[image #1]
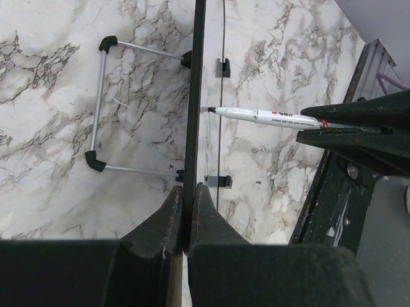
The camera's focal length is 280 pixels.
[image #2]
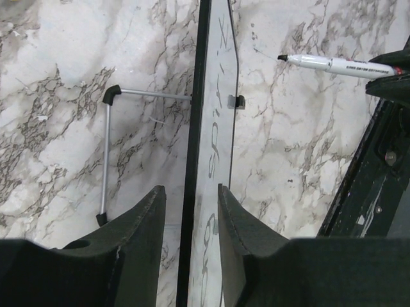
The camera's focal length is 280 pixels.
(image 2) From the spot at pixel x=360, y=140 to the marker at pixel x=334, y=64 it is 14.1 inches.
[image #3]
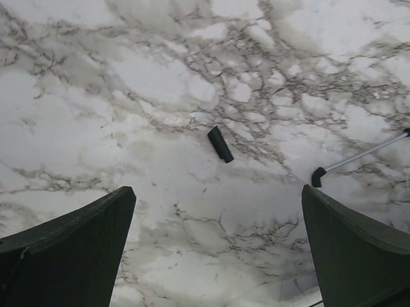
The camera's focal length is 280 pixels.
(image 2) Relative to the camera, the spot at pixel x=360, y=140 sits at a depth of 18.9 inches.
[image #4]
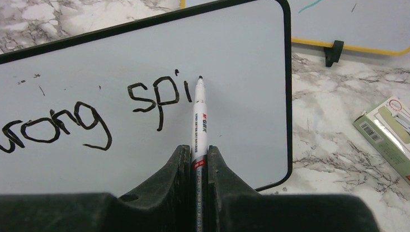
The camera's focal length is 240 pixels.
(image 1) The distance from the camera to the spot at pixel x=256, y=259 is 1.3 inches.
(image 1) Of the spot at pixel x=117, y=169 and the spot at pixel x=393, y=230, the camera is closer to the spot at pixel x=117, y=169.
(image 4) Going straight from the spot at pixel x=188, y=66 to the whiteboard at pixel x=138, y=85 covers 1.7 inches.
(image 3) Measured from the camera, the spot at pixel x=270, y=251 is 12.6 inches away.
